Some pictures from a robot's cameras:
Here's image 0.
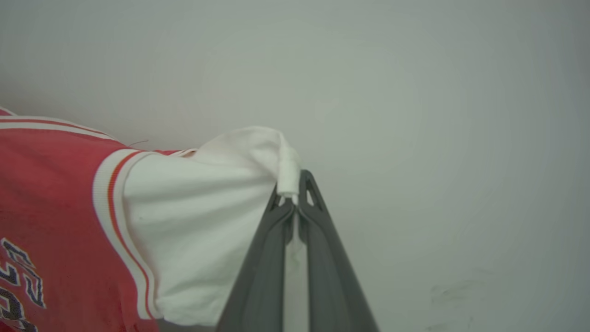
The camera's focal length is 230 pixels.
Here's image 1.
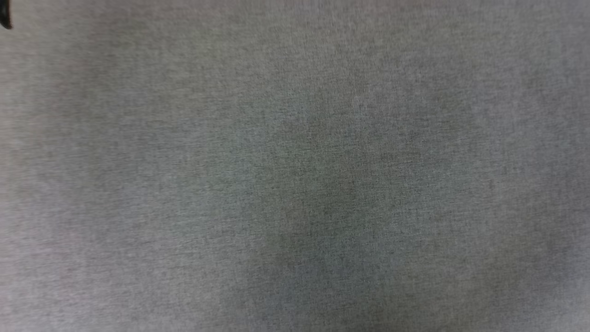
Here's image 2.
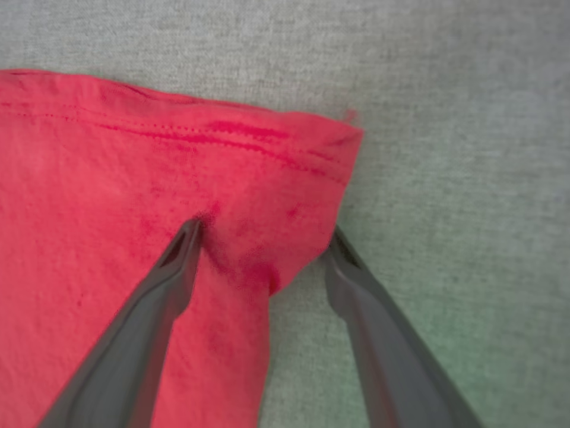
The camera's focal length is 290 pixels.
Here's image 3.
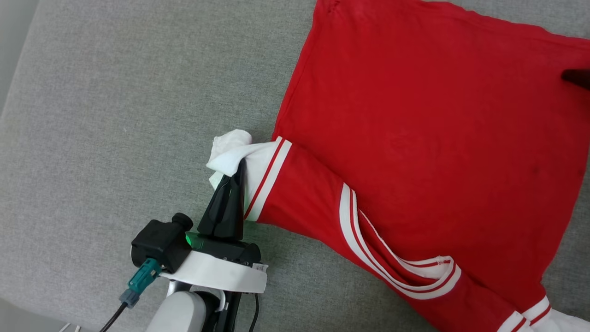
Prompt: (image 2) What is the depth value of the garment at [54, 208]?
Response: Around 0.102 metres

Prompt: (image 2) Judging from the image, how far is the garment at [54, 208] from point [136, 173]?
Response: Around 0.040 metres

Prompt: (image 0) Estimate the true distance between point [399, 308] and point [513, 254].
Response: Around 0.204 metres

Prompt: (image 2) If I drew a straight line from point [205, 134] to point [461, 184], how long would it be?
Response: Around 0.079 metres

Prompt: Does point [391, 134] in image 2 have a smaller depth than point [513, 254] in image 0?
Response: Yes

